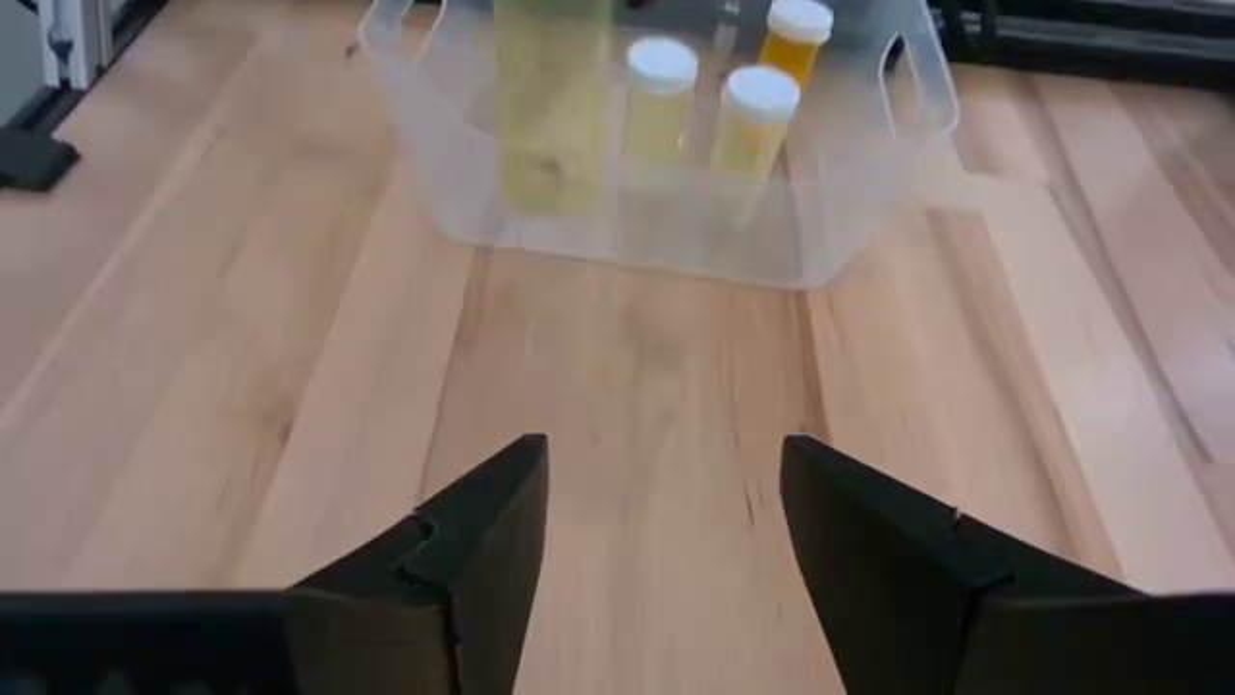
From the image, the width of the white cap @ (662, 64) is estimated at 1.0 inches.
